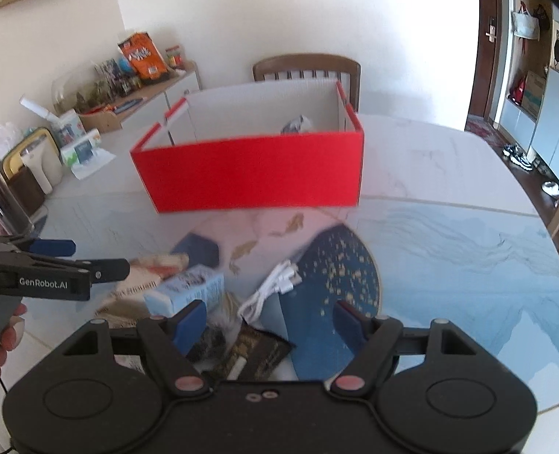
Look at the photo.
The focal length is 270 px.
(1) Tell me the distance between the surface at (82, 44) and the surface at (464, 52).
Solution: 1.614 metres
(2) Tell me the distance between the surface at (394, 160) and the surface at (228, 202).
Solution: 0.273 metres
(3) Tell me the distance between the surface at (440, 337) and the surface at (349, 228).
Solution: 0.253 metres
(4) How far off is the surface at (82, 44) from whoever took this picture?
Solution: 0.715 metres
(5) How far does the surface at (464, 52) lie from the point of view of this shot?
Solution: 0.793 metres
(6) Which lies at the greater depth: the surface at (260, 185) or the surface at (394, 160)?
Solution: the surface at (394, 160)
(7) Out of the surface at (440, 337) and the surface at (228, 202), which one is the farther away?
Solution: the surface at (228, 202)
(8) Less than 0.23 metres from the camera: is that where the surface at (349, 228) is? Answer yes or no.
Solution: no
